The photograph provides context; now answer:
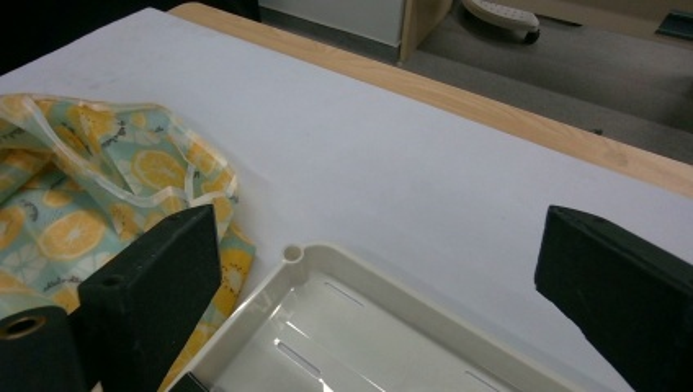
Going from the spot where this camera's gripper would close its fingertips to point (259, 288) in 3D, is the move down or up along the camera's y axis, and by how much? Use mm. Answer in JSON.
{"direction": "down", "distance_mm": 55}

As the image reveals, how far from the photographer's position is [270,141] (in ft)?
1.223

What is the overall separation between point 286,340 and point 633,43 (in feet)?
6.943

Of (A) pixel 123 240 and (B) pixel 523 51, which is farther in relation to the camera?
(B) pixel 523 51

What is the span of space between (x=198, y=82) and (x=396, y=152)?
0.867 feet

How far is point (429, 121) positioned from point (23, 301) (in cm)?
37.4

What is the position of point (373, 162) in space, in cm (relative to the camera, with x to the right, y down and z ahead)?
(2.7, -3.3, 35.4)

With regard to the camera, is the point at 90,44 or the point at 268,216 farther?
the point at 90,44

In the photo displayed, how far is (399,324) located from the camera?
254 millimetres

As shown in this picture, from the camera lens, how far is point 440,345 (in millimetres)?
244

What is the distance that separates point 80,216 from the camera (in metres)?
0.315

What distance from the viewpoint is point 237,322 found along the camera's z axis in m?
0.226

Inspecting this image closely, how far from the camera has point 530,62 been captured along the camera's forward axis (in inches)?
60.31

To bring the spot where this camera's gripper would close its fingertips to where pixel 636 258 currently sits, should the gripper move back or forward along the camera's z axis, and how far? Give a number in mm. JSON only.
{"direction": "back", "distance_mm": 45}

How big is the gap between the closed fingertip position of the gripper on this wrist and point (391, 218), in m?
0.203

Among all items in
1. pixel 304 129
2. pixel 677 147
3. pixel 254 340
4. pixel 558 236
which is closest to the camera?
pixel 558 236

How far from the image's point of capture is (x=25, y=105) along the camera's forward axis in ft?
0.893

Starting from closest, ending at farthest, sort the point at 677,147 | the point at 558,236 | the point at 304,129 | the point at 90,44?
the point at 558,236 < the point at 304,129 < the point at 90,44 < the point at 677,147

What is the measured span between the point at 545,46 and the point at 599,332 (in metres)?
1.897

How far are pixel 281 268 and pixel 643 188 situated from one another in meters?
0.343

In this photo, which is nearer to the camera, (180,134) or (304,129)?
(180,134)

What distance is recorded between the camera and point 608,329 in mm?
73

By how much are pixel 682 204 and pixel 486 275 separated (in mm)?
209

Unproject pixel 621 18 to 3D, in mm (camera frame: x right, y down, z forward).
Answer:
(853, -547, 1090)

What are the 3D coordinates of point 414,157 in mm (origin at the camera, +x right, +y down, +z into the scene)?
(69, -38, 359)

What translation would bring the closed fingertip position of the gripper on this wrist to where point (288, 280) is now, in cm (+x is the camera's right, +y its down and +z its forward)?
(-5.1, 5.5, 14.7)

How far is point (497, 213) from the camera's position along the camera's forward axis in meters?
0.316
